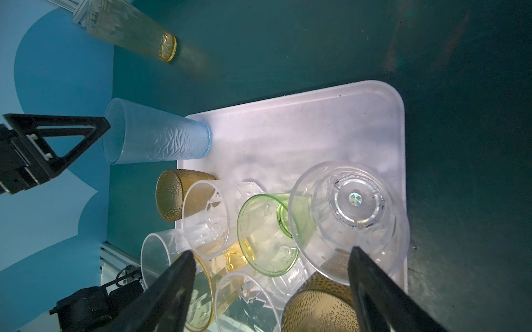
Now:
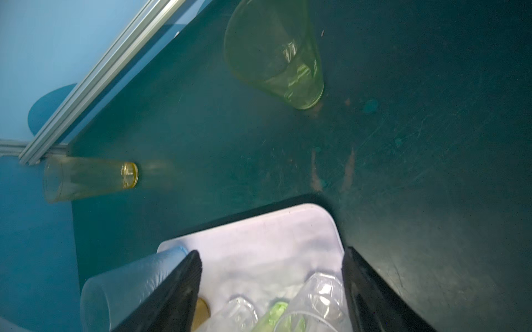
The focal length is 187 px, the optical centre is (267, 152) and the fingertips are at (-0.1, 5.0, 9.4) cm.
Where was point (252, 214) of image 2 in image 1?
[292, 92]
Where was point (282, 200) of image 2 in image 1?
[335, 81]
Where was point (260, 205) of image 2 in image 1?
[304, 87]
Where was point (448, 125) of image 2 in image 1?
out of view
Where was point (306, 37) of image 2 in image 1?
out of view
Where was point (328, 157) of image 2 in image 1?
[420, 26]
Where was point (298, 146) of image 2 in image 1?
[380, 11]
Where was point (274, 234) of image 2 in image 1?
[311, 120]
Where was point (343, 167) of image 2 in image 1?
[440, 40]
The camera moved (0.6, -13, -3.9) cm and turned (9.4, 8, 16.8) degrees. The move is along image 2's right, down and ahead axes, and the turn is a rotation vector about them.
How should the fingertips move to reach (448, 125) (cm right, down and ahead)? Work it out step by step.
Match in image 1: out of view, so can't triangulate
Estimated depth ~ 21.2 cm
Right of the camera ~ 20.6 cm
Down from the camera ~ -2.8 cm
From the fingertips = (right, down, depth) - fingertips = (20.6, -2.8, 21.2) - (-0.1, 5.0, 9.4) = (20.7, -7.8, 11.8) cm
If I closed now, would that point be between the fingertips? no
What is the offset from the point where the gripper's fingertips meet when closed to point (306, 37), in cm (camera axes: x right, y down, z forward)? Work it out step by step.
Match in image 1: out of view, so can't triangulate
Estimated depth ~ 17.5 cm
Right of the camera ~ 3.6 cm
Down from the camera ~ -10.1 cm
From the fingertips = (right, down, depth) - fingertips = (3.6, -10.1, 17.5) - (-0.1, 5.0, 9.4) = (3.7, -15.1, 8.1) cm
If I closed now, would that point be between the fingertips? no
